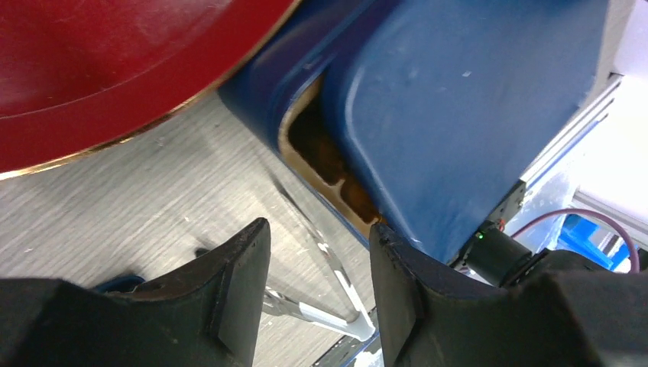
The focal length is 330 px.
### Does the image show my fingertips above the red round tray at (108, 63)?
no

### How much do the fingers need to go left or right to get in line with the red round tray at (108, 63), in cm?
left 7.7cm

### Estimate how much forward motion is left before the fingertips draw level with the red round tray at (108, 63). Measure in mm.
around 30mm

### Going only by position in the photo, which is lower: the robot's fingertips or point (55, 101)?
the robot's fingertips

